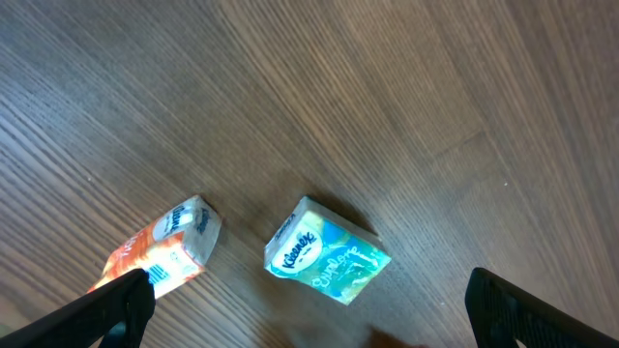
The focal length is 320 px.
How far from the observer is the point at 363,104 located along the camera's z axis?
0.20 meters

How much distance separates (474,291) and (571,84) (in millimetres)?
199

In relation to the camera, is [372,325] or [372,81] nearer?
[372,81]

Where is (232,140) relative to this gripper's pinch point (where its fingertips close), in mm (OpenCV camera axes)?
(-48, -55, 103)

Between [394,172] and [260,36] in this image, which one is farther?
[394,172]

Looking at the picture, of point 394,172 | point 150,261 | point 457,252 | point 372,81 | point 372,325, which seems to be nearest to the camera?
point 150,261

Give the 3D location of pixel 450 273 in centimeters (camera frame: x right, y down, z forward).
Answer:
(12.0, 8.4, 26.7)

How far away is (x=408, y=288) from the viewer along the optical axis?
268 millimetres

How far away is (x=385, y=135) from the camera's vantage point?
20.9cm

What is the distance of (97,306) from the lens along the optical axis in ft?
0.24

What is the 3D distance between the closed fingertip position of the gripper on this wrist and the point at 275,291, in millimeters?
171

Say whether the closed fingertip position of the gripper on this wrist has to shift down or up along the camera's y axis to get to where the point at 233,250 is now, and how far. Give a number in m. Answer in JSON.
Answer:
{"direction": "down", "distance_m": 0.022}

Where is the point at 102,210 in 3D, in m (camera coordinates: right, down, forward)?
(-0.138, 0.023, 0.207)

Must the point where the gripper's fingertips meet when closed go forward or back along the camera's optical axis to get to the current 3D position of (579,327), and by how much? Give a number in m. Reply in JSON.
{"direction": "back", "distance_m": 0.034}

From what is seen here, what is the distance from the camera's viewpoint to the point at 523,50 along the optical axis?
196 mm

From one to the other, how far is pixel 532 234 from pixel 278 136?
227mm

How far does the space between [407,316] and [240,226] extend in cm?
17.5

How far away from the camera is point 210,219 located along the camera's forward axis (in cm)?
20.3

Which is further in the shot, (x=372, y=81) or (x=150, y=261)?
(x=372, y=81)

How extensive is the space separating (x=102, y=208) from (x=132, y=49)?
10.6 cm

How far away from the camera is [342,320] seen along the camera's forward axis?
275 mm

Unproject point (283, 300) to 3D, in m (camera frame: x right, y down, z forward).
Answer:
(-0.022, 0.103, 0.257)

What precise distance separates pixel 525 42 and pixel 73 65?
0.877ft

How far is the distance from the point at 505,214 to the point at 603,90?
106 millimetres

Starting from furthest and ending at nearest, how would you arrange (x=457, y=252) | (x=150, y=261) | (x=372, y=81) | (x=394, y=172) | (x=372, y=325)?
(x=372, y=325)
(x=457, y=252)
(x=394, y=172)
(x=372, y=81)
(x=150, y=261)

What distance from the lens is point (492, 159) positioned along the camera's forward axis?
0.23m

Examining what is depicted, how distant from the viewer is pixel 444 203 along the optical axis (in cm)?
23.7
